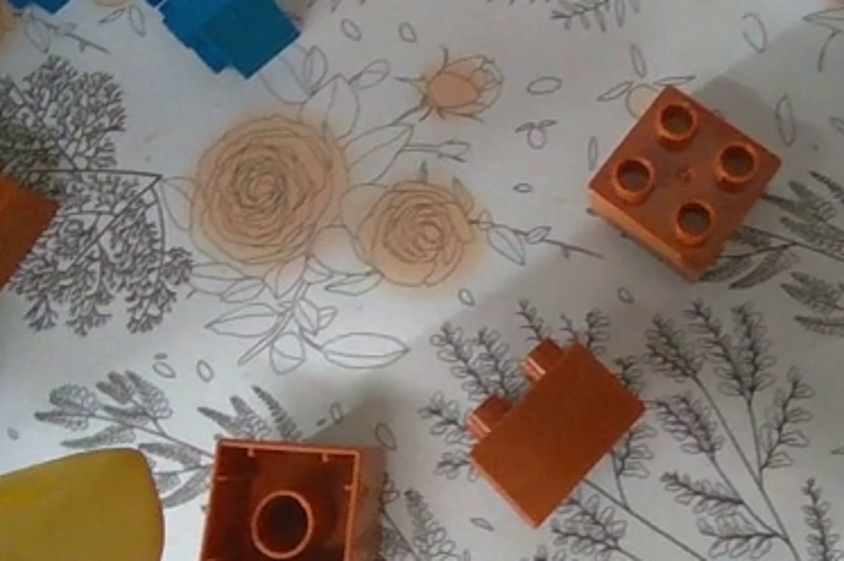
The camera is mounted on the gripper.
Operator: I'd like the real length of the tipped brick seen at [555, 430], please. Measure in cm. No need to be exact. Digits only.
Robot: 3
Operator: how wide the tipped brick seen at [555, 430] is? Measure in cm. No need to be exact. Digits only.
Robot: 2
Operator: What is the depth value of the studs-up brick seen at [686, 177]? Measure in cm. No need to be exact. Digits only.
Robot: 20
Operator: Wider than 6.3 cm? I mean the studs-up brick seen at [686, 177].
Robot: Nope.
